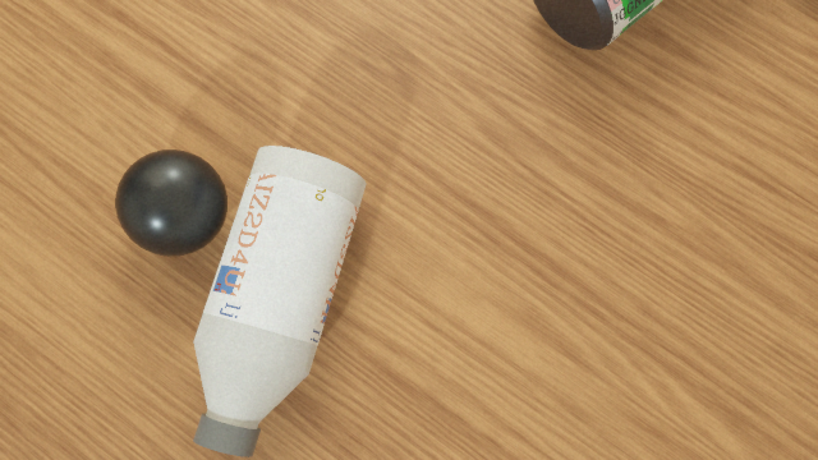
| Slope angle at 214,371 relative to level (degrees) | 40 |
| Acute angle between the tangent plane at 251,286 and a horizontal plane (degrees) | 8 |
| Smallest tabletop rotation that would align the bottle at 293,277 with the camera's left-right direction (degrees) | 74 |
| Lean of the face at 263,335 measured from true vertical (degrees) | 73 |
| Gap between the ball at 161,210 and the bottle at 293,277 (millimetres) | 8 |
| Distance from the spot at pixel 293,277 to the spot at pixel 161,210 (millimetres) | 75 |
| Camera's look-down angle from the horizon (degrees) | 78 |
